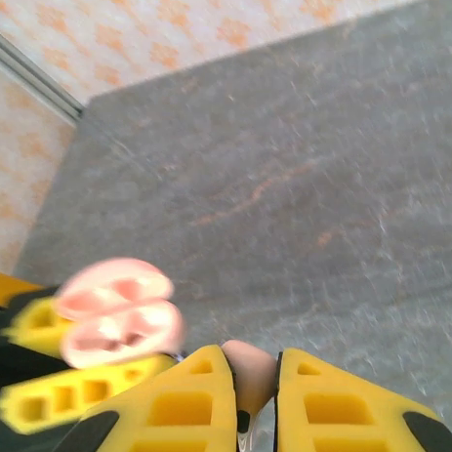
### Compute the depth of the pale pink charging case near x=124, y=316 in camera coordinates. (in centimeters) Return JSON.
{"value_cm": 16.3}

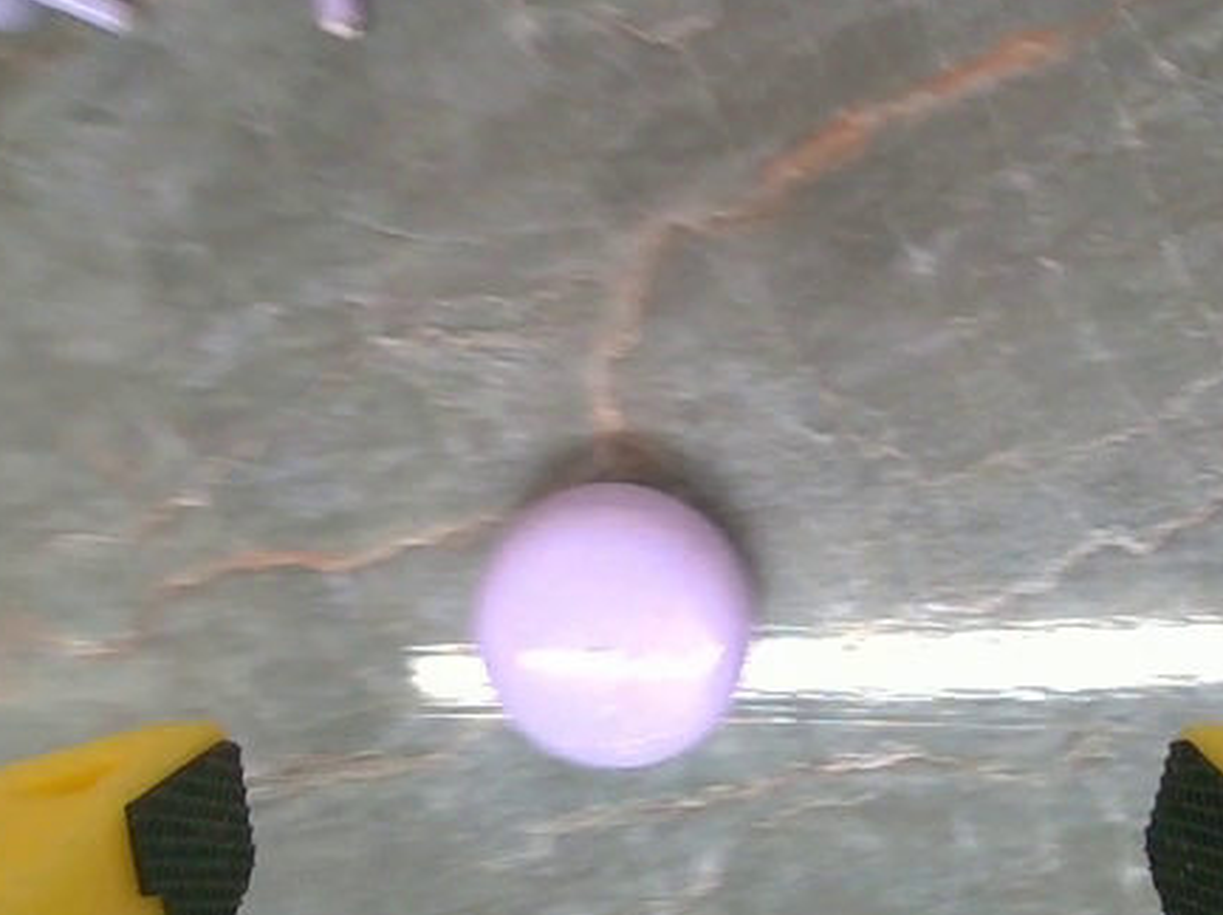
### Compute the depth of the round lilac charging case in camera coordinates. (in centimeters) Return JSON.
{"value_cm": 18.5}

